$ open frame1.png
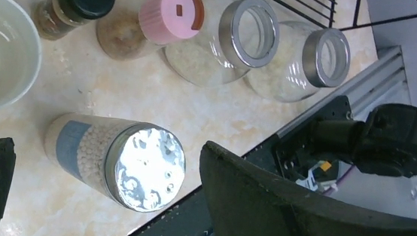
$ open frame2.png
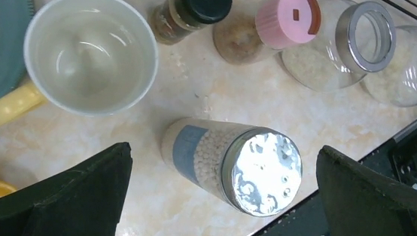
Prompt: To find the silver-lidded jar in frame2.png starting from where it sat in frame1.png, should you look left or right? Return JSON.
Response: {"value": "right"}

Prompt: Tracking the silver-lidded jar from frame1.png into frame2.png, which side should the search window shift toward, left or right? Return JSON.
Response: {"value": "right"}

